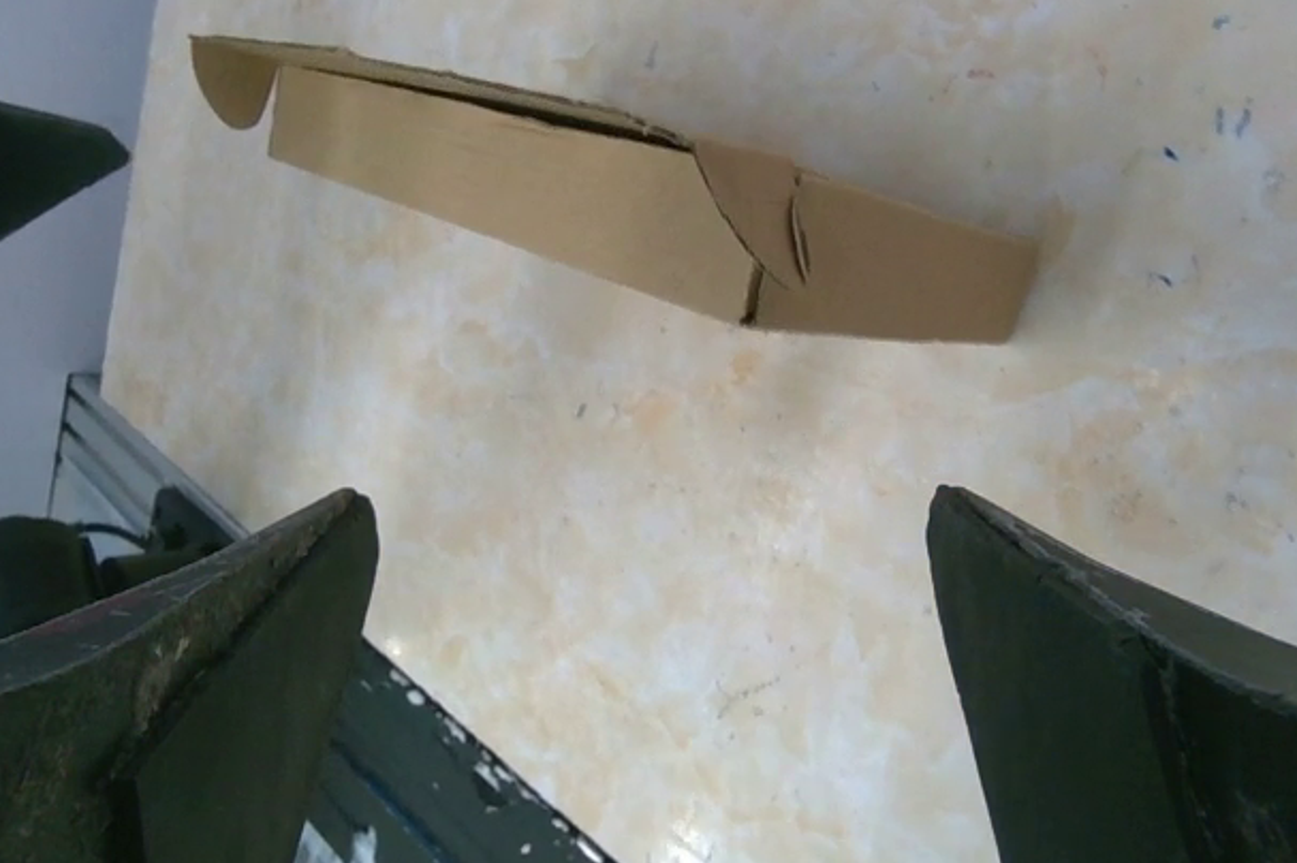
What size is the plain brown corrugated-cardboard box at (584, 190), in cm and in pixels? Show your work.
Physical size ≈ 25.2 cm
Edge pixels: (197, 80), (1017, 313)
Size in the image = √((1017 − 197)² + (313 − 80)²) = 852 px
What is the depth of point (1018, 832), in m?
0.111
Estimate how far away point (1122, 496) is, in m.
0.255
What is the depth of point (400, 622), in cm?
46.5
